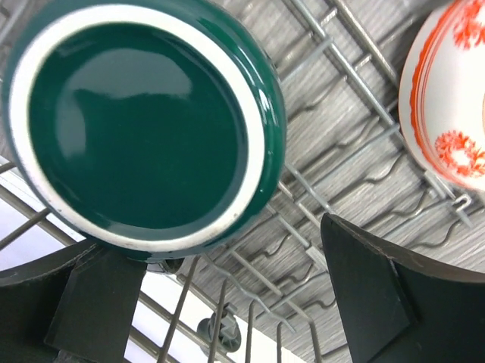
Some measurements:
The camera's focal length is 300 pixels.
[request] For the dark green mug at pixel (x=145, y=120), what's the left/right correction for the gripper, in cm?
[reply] 2.3 cm to the left, roughly.
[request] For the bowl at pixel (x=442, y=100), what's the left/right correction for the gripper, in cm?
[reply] 8.9 cm to the right, roughly.
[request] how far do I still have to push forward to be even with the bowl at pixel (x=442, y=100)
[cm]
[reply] It's 2.6 cm.
